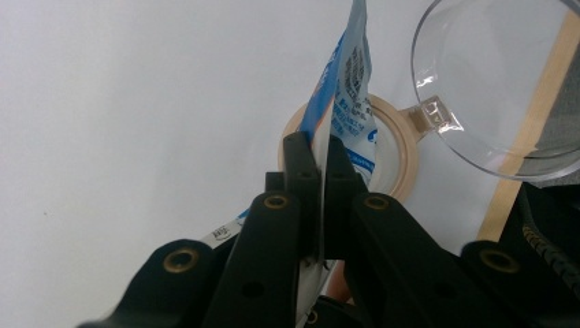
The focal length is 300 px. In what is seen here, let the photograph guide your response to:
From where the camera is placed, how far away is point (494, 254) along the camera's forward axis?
0.063 meters

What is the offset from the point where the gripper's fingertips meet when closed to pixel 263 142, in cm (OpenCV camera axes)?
(-3.4, -2.1, 15.7)

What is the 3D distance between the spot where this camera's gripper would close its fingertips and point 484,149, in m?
0.083

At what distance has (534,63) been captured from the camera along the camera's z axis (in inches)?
10.09

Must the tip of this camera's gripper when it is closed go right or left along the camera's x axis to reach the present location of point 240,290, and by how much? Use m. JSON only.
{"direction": "left", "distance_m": 0.019}

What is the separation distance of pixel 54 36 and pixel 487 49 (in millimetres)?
403

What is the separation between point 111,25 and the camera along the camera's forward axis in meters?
0.282

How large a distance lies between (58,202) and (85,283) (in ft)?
0.264

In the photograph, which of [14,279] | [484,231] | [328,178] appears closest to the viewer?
[328,178]

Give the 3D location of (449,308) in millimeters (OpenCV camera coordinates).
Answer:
(26, 23, 48)

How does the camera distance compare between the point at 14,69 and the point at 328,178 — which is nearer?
the point at 328,178

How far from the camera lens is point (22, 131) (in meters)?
0.285

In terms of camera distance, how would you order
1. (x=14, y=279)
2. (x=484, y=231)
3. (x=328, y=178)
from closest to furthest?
(x=328, y=178) < (x=484, y=231) < (x=14, y=279)

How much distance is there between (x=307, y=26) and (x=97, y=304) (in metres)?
0.321

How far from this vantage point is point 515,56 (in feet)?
0.842

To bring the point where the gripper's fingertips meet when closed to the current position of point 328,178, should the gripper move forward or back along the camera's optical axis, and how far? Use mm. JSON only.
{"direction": "back", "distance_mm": 23}

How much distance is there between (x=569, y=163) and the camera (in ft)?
0.328

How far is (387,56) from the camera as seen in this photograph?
10.54 inches

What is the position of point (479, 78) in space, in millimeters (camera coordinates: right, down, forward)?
(166, -75, 258)

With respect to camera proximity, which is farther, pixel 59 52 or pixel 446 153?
pixel 59 52

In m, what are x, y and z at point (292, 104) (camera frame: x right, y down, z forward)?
(0.002, -0.054, 0.267)

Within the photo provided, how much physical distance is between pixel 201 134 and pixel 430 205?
0.703ft

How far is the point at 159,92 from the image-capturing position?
276mm

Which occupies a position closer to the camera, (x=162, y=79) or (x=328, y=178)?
(x=328, y=178)

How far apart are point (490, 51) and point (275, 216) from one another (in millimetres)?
280

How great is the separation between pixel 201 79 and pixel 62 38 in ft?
0.479

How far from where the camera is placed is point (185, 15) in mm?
277
